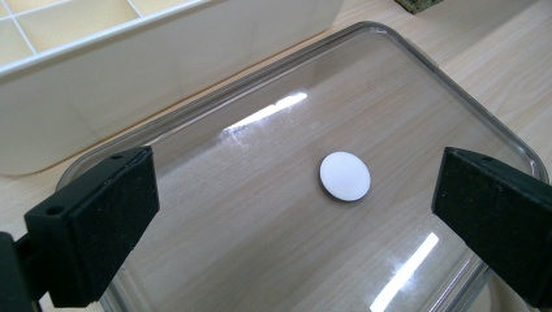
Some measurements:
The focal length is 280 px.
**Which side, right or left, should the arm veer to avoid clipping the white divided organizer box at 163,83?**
right

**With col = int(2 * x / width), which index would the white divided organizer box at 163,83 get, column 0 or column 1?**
column 0

